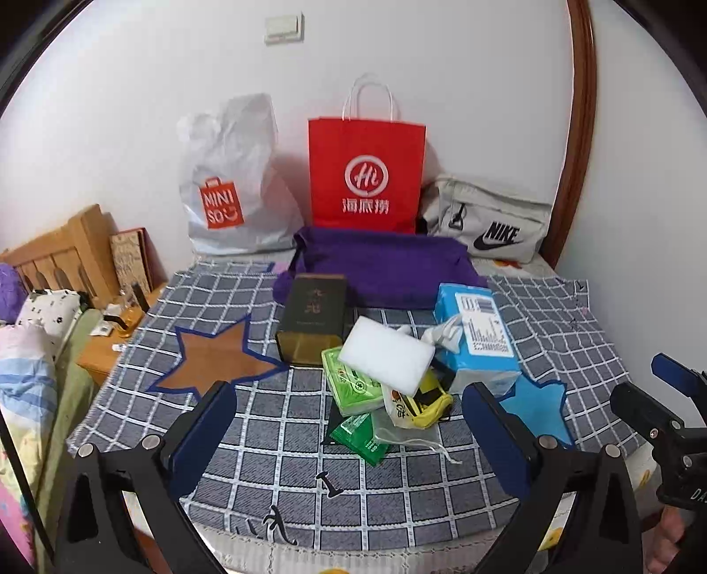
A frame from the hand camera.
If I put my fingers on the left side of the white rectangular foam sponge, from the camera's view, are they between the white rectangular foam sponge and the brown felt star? Yes
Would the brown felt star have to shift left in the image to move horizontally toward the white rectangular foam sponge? No
